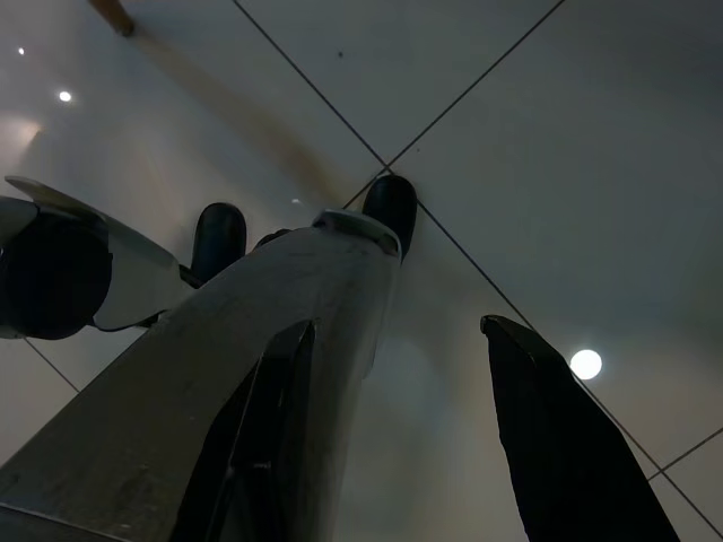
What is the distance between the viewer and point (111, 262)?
35.9cm

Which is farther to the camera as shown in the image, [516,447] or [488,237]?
[488,237]

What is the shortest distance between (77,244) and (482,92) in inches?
19.03

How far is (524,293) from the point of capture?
0.597 metres

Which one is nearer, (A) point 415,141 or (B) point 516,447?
(B) point 516,447

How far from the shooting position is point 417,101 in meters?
0.589

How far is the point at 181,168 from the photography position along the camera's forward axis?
621mm

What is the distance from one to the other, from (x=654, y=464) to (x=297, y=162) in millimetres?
623

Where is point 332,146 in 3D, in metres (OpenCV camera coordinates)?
(-0.038, -0.157, 0.603)

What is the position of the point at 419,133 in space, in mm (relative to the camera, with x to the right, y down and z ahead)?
(75, -171, 593)

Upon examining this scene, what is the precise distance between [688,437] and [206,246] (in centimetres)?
67.9

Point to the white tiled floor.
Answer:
(542, 147)

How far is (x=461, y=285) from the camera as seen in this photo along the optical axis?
0.604 metres

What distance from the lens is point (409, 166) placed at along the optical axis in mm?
597

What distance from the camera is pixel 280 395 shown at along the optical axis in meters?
0.084

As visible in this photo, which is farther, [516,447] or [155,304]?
[155,304]

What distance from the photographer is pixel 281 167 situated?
61.1 cm

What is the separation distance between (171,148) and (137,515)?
60.5 centimetres
